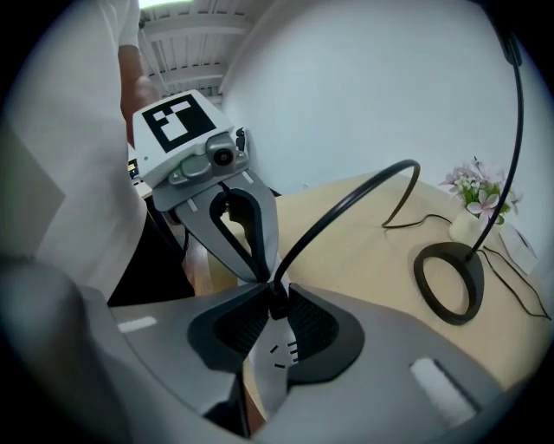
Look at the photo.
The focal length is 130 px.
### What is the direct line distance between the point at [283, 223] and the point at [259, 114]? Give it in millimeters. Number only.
2215

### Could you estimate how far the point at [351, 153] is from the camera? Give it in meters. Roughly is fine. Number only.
0.82

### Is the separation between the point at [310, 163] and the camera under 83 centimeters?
No.

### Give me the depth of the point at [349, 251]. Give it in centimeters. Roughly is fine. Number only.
19

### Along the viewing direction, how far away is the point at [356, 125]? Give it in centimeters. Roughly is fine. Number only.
68

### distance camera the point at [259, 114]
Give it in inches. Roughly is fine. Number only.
67

